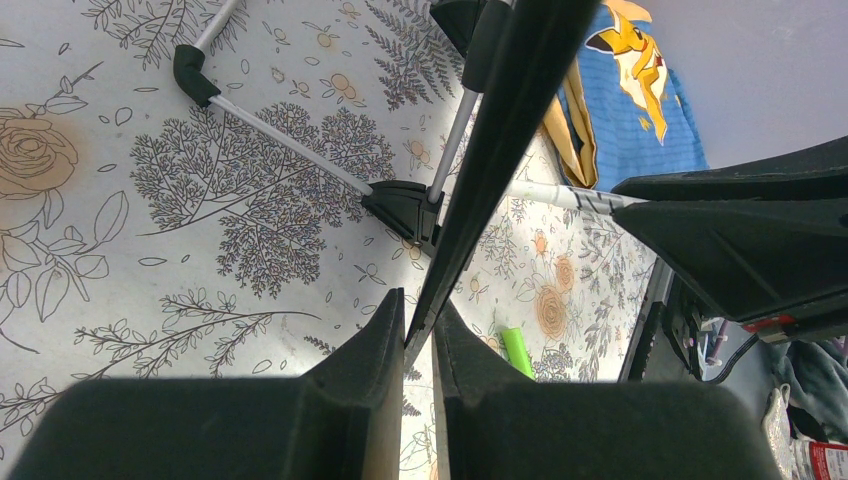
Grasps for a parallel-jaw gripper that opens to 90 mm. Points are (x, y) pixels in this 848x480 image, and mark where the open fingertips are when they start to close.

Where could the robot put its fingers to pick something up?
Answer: [[488, 373], [532, 322]]

